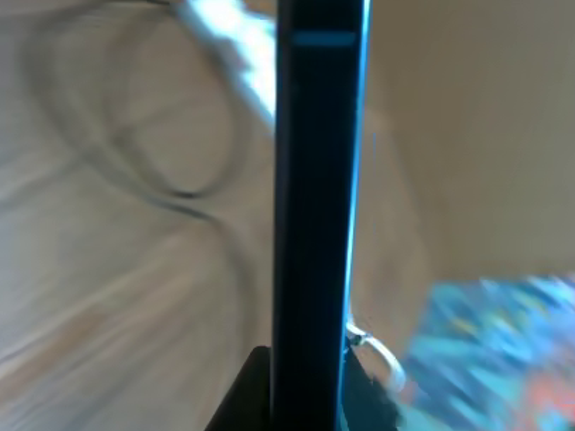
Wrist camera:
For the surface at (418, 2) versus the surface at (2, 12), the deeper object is the surface at (418, 2).
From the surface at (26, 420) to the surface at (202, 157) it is 0.282 m.
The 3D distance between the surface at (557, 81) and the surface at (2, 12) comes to 0.830 m.
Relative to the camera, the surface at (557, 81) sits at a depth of 0.797 m.
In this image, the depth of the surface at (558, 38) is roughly 0.772 m.
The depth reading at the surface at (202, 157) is 0.489 m.
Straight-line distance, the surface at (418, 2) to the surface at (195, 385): 0.775 m.
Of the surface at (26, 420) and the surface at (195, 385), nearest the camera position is the surface at (26, 420).
